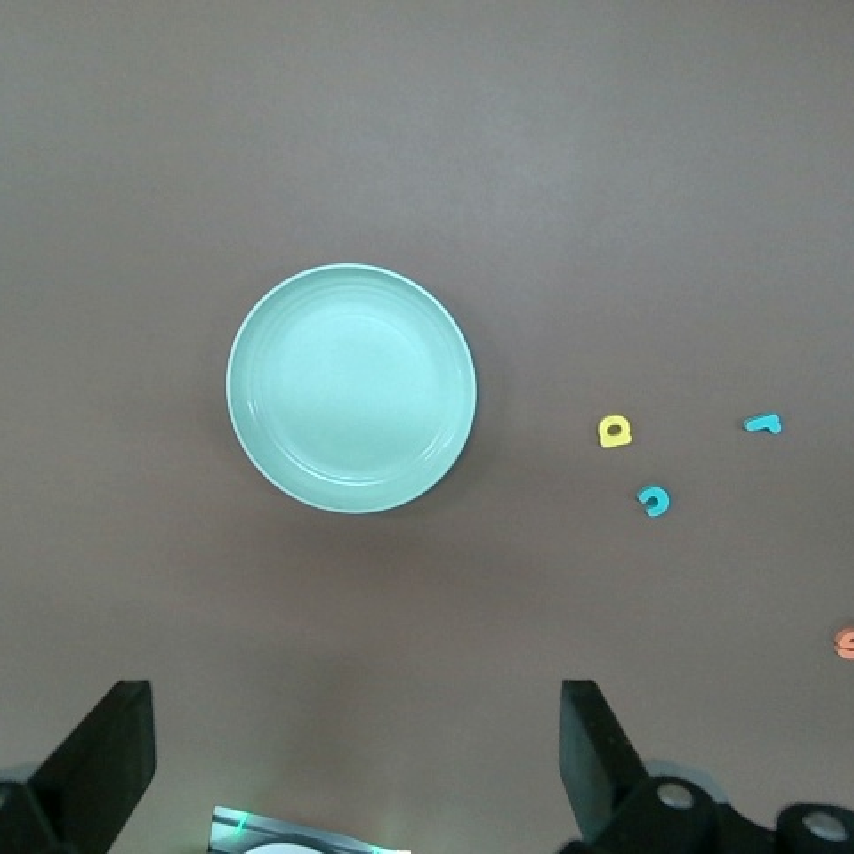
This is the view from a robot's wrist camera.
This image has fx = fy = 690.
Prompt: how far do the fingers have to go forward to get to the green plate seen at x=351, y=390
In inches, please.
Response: 15.9 inches or so.

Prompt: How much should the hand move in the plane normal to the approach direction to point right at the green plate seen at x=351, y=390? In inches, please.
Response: You'd go 1.2 inches to the left and 2.5 inches up.

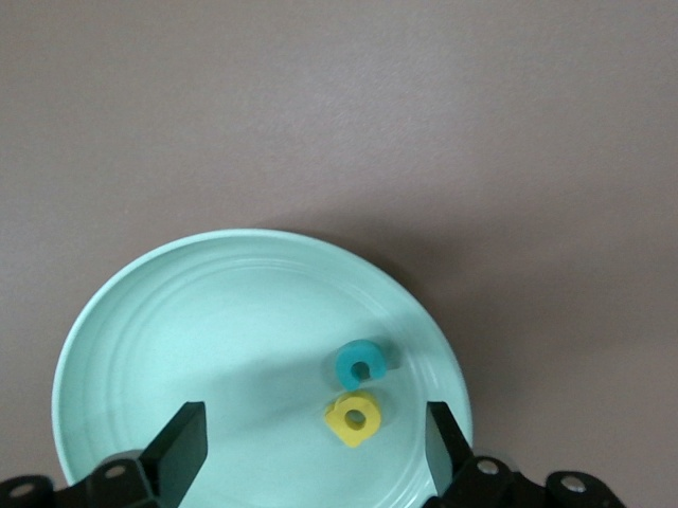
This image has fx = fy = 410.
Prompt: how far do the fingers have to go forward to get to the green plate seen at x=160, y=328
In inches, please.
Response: 1.7 inches or so.

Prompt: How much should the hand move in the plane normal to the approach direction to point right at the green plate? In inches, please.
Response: You'd go 3.2 inches to the left and 0.9 inches up.

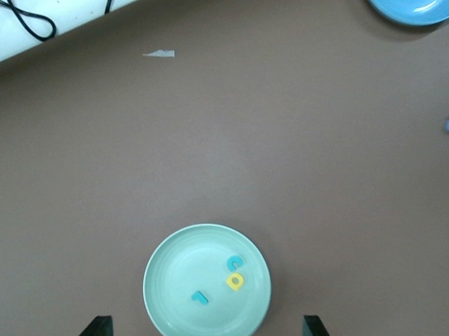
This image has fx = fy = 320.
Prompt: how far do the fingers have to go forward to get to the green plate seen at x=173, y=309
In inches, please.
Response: 13.2 inches or so.

